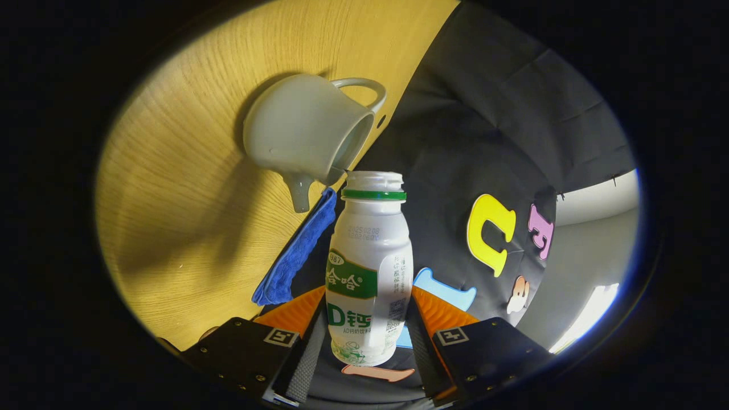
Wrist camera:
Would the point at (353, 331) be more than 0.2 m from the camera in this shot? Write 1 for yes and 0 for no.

0

